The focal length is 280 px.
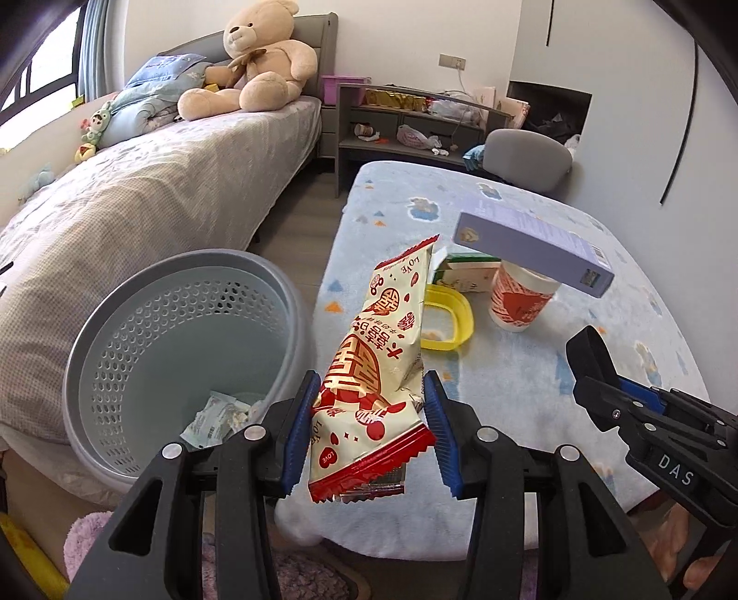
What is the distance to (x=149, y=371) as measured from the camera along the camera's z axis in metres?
0.285

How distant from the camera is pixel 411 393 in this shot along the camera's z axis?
113 millimetres

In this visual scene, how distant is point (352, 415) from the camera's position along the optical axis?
9.4 cm

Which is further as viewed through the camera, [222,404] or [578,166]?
[578,166]

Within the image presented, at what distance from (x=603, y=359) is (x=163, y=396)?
1.573 feet

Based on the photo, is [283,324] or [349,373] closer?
[349,373]

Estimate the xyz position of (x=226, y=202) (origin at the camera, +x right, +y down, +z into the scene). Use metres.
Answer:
(-0.410, -0.321, 0.688)

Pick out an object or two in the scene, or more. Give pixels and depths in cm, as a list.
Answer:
- cream-and-red crinkly plastic snack wrapper (381,365): 11.5 cm
- grey perforated plastic bin (185,351): 33.0 cm

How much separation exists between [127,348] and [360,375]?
324 millimetres

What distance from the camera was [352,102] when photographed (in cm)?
124.1

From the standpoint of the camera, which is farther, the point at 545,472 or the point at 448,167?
the point at 448,167

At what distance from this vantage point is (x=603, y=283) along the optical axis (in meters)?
0.186

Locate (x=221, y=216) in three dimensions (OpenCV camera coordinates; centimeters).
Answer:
(-41.5, -27.6, 67.8)

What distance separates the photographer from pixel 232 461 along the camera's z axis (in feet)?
0.205

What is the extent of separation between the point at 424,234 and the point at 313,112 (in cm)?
132.2

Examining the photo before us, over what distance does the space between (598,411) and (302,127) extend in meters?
1.456

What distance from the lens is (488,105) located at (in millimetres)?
1162

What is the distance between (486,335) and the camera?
10.41 inches
